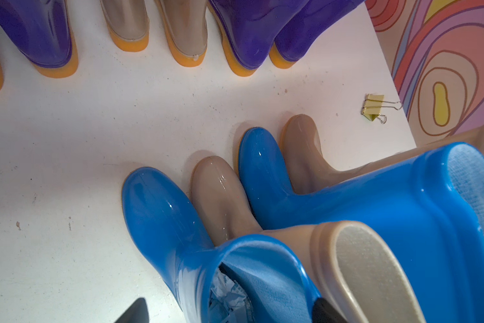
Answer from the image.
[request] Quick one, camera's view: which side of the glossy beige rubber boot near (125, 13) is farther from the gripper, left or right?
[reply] left
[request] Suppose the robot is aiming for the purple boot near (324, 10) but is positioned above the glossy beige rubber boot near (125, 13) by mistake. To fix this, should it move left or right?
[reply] right
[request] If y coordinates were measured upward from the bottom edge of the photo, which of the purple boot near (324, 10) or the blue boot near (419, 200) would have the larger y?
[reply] the purple boot
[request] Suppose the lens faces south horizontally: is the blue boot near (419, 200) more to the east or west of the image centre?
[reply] west
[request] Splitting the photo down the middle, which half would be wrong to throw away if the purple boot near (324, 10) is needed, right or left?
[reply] right
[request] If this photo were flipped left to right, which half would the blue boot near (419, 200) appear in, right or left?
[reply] left
